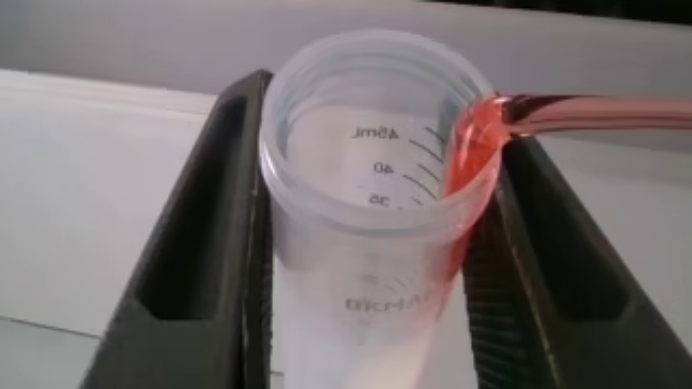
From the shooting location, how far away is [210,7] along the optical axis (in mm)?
1137

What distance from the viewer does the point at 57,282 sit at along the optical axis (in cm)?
110.1

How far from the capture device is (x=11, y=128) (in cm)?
96.4

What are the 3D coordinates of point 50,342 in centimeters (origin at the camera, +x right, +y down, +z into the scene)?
(-48.7, 24.4, 114.4)

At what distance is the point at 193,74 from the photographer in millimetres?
1197

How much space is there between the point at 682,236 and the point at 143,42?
876 millimetres

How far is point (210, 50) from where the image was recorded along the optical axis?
1173 mm

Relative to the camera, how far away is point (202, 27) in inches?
45.50

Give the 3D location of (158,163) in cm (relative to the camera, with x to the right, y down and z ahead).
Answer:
(-25.9, -4.4, 95.3)

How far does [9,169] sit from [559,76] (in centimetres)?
83.5

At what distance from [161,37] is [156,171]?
327 mm

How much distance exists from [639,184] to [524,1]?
31.69 inches

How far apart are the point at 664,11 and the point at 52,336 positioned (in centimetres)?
138.8

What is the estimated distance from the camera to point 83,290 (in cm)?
110.3

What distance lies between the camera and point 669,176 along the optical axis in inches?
34.05

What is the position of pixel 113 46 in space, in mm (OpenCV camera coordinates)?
(-413, -263, 1199)

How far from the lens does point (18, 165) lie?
0.995 metres
